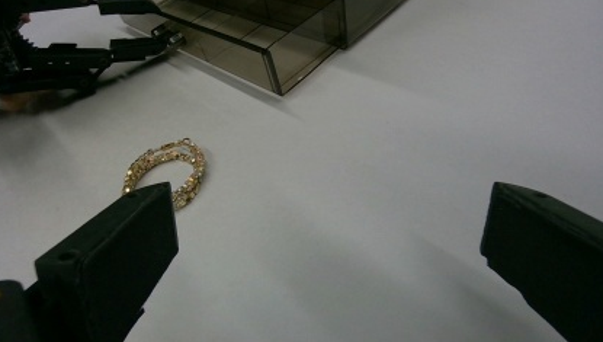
Input: Tell me the distance from the camera to the spot at pixel (275, 192).
Options: 151 millimetres | 244 millimetres | 394 millimetres | 93 millimetres
Output: 151 millimetres
Input: How far away from the viewer does the spot at pixel (391, 162) sit?
Options: 149 millimetres | 92 millimetres
Output: 149 millimetres
Input: Which object has the greater depth, the spot at pixel (272, 28) or the spot at pixel (217, 57)?
Options: the spot at pixel (217, 57) | the spot at pixel (272, 28)
Output: the spot at pixel (272, 28)
Input: Quick one: depth of the spot at pixel (95, 63)?
Options: 229 millimetres | 596 millimetres | 370 millimetres | 142 millimetres
Output: 229 millimetres
Input: Depth of the spot at pixel (173, 160) from the viewer?
Options: 178 millimetres | 101 millimetres
Output: 178 millimetres
